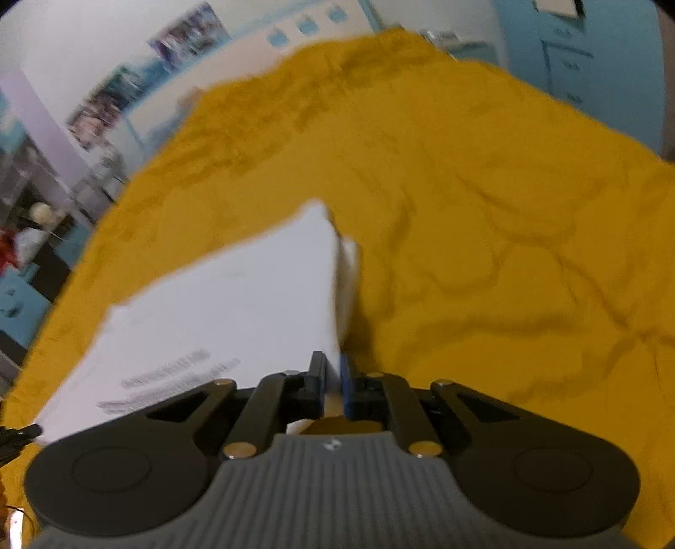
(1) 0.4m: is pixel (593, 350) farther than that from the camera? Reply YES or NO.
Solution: NO
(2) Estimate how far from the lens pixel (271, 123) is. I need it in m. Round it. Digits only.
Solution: 0.93
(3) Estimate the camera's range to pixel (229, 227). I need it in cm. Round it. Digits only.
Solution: 51
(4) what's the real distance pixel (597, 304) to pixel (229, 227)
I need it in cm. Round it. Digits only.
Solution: 52
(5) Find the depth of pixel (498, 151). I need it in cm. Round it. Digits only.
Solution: 35
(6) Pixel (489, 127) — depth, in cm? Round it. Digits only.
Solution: 40
